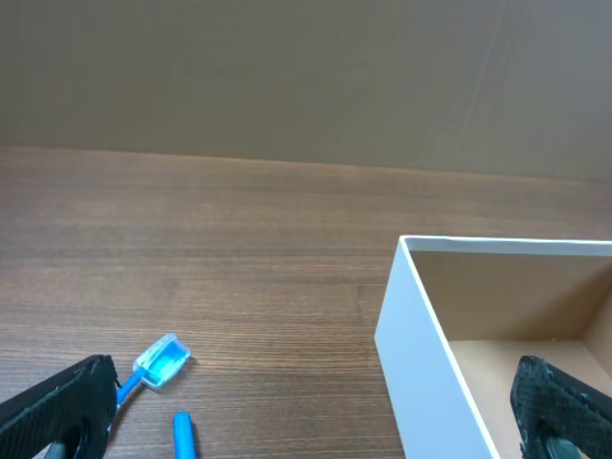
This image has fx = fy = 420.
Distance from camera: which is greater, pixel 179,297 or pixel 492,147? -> pixel 492,147
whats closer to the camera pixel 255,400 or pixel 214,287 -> pixel 255,400
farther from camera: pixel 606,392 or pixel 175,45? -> pixel 175,45
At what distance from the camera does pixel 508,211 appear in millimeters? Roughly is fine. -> 543 mm
